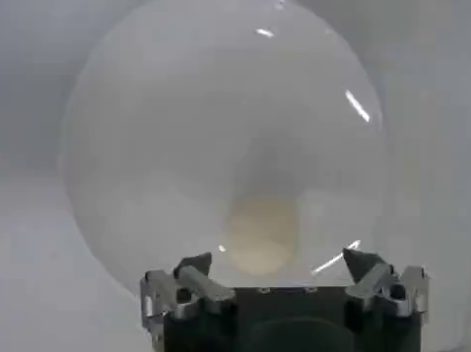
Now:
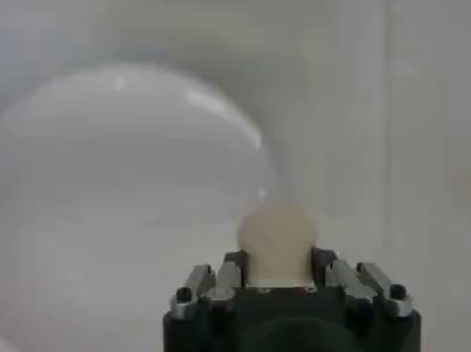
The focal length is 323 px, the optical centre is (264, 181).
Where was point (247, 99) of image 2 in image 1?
[357, 40]
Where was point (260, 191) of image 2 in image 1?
[364, 142]
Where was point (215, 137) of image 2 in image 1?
[324, 76]
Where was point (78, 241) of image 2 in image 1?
[176, 172]
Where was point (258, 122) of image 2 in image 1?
[366, 67]
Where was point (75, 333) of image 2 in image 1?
[165, 269]
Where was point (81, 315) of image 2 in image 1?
[172, 251]
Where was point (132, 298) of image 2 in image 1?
[223, 240]
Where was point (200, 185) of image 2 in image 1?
[302, 128]
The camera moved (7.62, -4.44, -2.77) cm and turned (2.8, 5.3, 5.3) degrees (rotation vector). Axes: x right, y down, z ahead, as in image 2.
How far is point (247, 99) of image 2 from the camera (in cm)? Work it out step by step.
In image 1: (357, 40)
Lens distortion: small
Corrected for the turn = (357, 40) rotated by (-2.8, -5.3, -5.3) degrees = (312, 55)
Parallax in x = 312 − 247 = 65 px
Pixels from centre = 312 − 264 = 48 px
Depth = (focal length × move right − pixels from centre × move ahead) / parallax = (323 × 7.62 − 48 × (-2.77)) / 65 = (2461.26 − (-132.96)) / 65 = 2594.22 / 65 = 39.9 cm
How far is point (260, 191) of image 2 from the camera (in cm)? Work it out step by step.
In image 1: (364, 142)
Lens distortion: small
Corrected for the turn = (364, 142) rotated by (-2.8, -5.3, -5.3) degrees = (329, 151)
Parallax in x = 329 − 260 = 69 px
Pixels from centre = 329 − 264 = 65 px
Depth = (focal length × move right − pixels from centre × move ahead) / parallax = (323 × 7.62 − 65 × (-2.77)) / 69 = (2461.26 − (-180.05)) / 69 = 2641.31 / 69 = 38.3 cm
